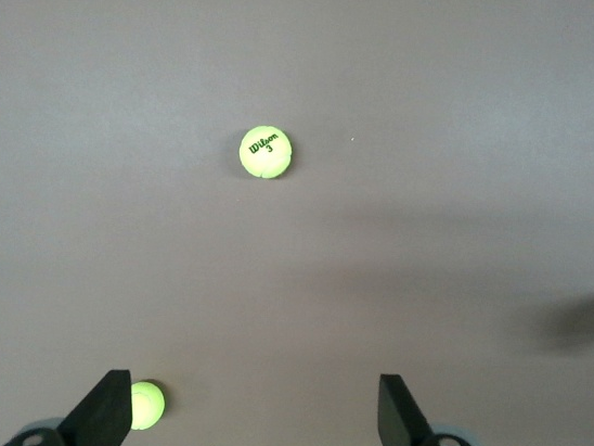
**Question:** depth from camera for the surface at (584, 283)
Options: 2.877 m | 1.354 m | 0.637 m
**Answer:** 0.637 m

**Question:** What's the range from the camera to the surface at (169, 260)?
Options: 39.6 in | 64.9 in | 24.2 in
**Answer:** 24.2 in

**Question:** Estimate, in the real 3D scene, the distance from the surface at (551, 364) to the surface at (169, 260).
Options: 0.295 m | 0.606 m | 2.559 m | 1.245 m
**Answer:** 0.606 m

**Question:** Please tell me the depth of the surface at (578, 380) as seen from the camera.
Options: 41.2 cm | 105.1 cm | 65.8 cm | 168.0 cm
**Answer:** 65.8 cm

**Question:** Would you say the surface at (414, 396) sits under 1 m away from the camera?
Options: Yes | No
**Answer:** Yes

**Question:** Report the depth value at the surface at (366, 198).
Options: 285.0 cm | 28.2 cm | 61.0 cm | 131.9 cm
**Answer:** 61.0 cm

